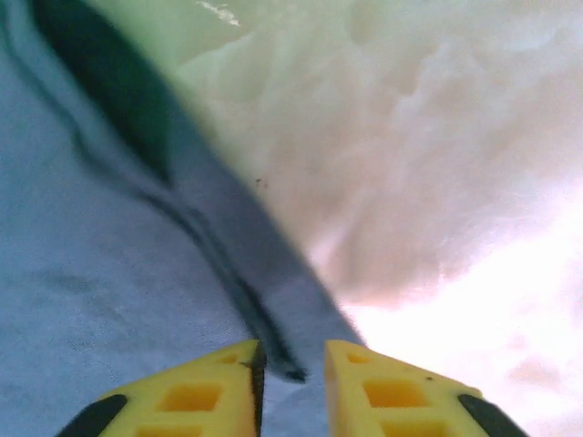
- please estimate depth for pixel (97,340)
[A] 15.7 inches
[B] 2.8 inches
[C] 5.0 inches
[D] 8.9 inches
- [C]
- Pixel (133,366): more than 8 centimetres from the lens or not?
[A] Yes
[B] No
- [A]
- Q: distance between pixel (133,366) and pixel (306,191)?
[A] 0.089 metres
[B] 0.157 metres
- [A]
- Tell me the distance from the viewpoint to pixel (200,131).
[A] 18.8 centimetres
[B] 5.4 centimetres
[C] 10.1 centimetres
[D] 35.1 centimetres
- [C]
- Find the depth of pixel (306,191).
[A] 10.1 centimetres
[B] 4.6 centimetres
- [A]
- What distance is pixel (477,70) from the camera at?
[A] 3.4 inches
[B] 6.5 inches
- [A]
